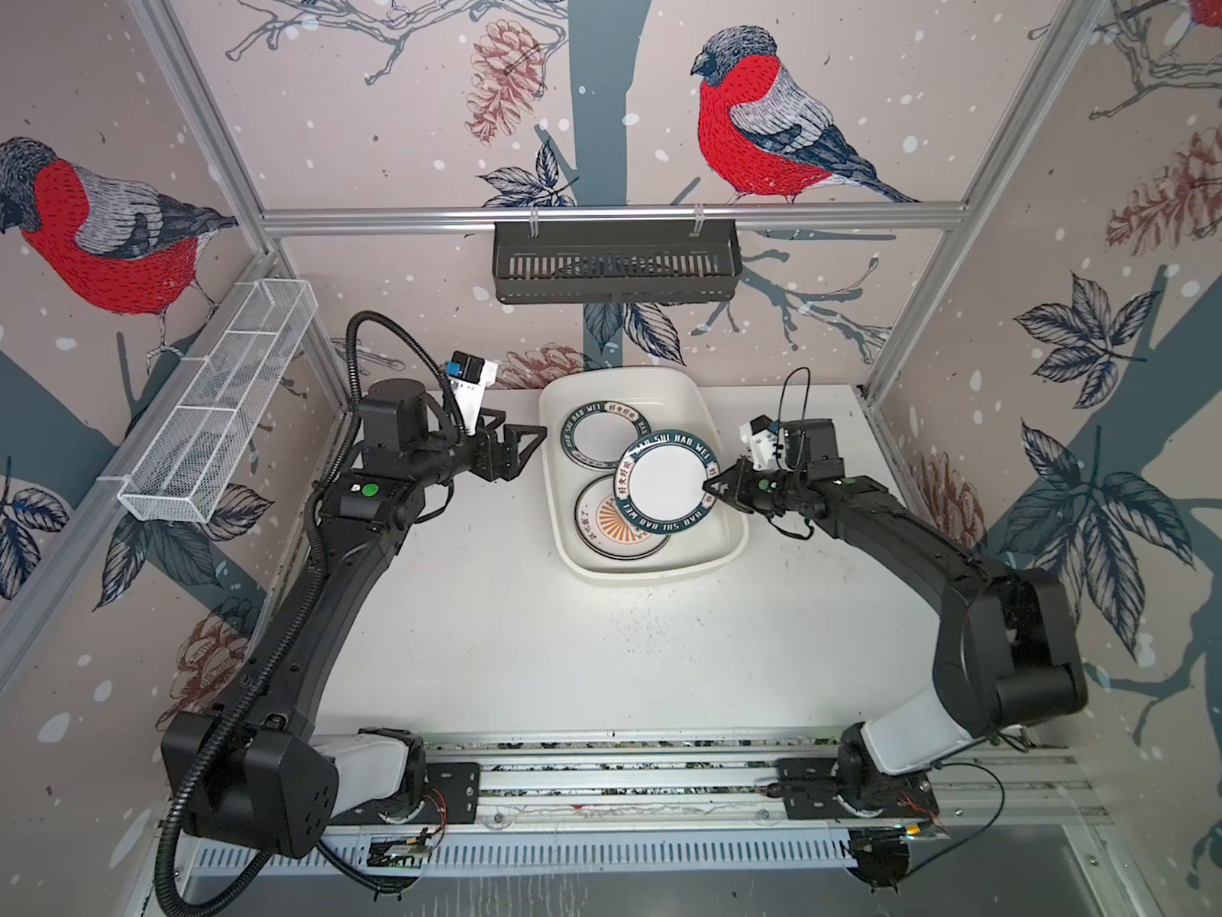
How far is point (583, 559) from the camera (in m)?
0.968
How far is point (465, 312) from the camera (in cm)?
112.9
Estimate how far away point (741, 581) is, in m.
0.947
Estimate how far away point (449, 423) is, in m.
0.688
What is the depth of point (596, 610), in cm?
91.5
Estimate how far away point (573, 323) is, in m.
1.152
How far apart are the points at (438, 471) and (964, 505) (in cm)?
90.9
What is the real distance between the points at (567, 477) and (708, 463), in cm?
29.5
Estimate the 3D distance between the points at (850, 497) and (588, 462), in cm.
53.1
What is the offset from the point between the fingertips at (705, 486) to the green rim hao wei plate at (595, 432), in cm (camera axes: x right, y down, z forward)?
-17.1, -9.1, 25.8
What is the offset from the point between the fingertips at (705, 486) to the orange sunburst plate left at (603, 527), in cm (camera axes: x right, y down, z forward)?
-16.1, 8.2, 9.6
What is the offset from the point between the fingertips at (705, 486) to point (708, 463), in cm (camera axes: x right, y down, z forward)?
0.7, -3.7, 0.9
